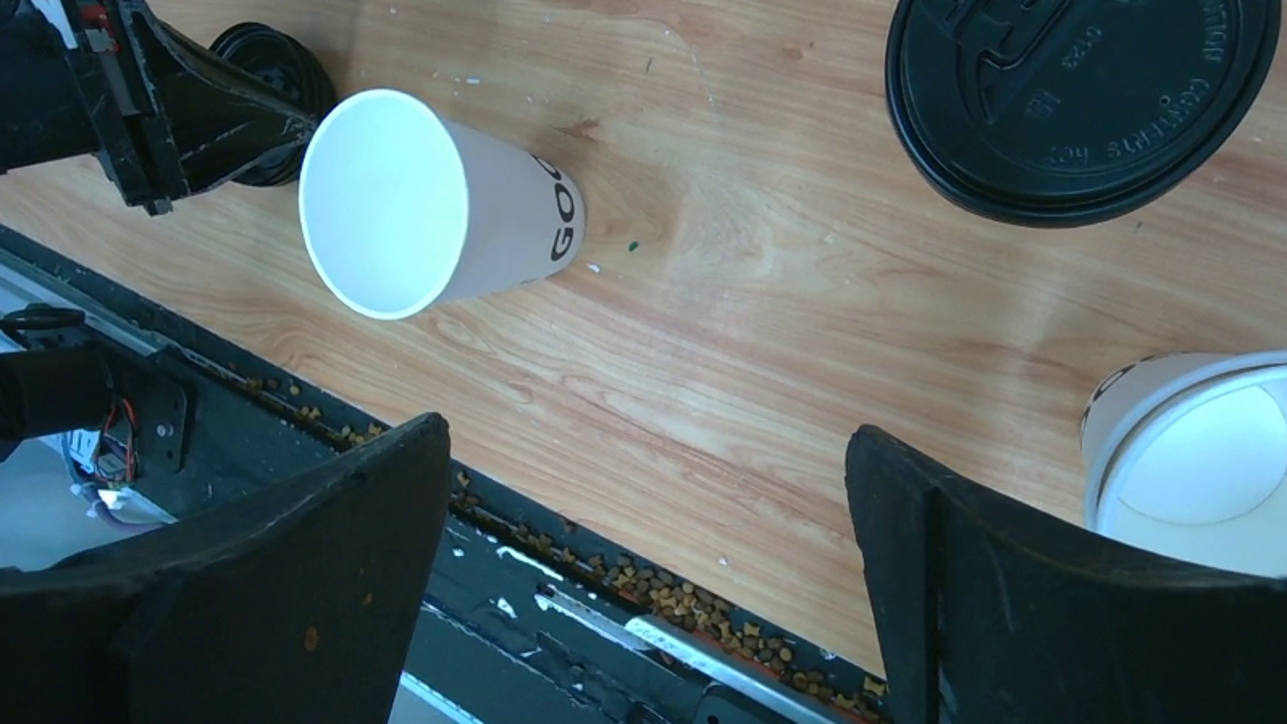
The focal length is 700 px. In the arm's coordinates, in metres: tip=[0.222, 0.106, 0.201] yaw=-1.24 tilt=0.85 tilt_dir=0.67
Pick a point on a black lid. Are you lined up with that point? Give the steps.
Black lid: at (1077, 70)
Going straight down, the gripper lands at: (812, 353)
Gap right in the picture ≈ 0.089 m
Gap up in the picture ≈ 0.084 m
Picture right, in the arm's axes = (cos(yaw), sin(yaw)) = (cos(-1.24), sin(-1.24)) = (0.325, -0.946)
Picture up, in the arm's axes = (-sin(yaw), cos(yaw)) = (0.946, 0.325)
Move = gap right · picture right + gap up · picture up = 0.089 · (0.325, -0.946) + 0.084 · (0.946, 0.325) = (0.108, -0.057) m
New position = tip + move = (0.222, 0.106) + (0.108, -0.057) = (0.330, 0.049) m
Length of the move = √(0.108² + (-0.057)²) = 0.122 m
Lined up (within 0.02 m)? 0.122 ≥ 0.02, so no
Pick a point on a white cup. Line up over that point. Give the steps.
White cup: at (441, 215)
Going straight down, the gripper lands at: (812, 353)
Gap right in the picture ≈ -0.124 m
Gap up in the picture ≈ 0.060 m
Picture right, in the arm's axes = (cos(yaw), sin(yaw)) = (cos(-1.24), sin(-1.24)) = (0.325, -0.946)
Picture up, in the arm's axes = (-sin(yaw), cos(yaw)) = (0.946, 0.325)
Move = gap right · picture right + gap up · picture up = -0.124 · (0.325, -0.946) + 0.060 · (0.946, 0.325) = (0.016, 0.137) m
New position = tip + move = (0.222, 0.106) + (0.016, 0.137) = (0.238, 0.243) m
Length of the move = √(0.016² + 0.137²) = 0.138 m
Lined up before moving (within 0.02 m)? 0.138 ≥ 0.02, so no
